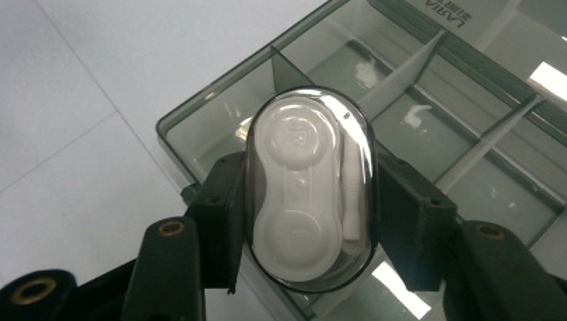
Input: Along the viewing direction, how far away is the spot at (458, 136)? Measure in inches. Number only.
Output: 6.4
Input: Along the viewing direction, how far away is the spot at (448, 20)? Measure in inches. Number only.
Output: 6.5
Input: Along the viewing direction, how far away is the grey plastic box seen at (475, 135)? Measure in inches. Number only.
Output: 6.4
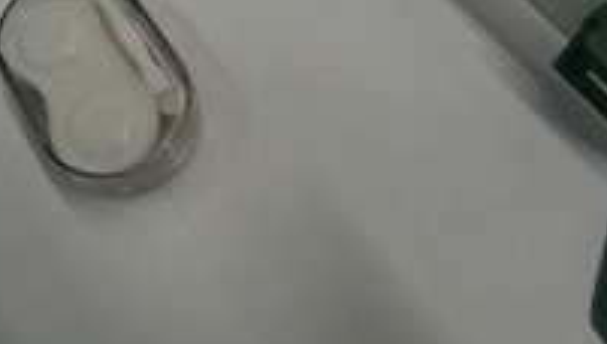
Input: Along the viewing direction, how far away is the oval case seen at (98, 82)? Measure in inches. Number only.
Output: 6.2
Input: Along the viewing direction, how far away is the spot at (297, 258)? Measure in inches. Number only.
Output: 6.4
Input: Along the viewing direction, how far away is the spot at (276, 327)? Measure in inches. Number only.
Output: 6.2
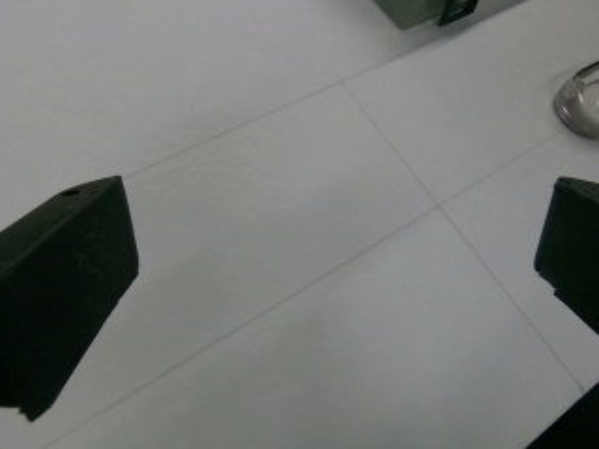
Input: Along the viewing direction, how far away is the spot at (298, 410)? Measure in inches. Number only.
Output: 6.6
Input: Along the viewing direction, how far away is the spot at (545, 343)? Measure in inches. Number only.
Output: 7.4
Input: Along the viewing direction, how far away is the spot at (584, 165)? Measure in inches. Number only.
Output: 9.0
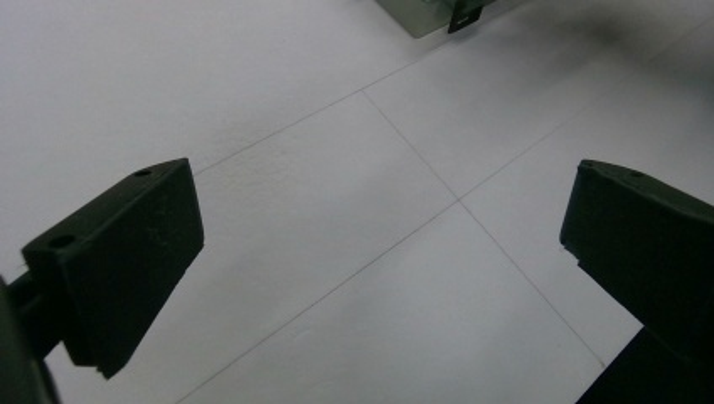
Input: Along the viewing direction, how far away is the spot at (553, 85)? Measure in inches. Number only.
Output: 9.8
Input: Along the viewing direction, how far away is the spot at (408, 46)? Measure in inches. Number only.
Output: 9.9
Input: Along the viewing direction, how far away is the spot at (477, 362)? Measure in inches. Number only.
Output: 6.7
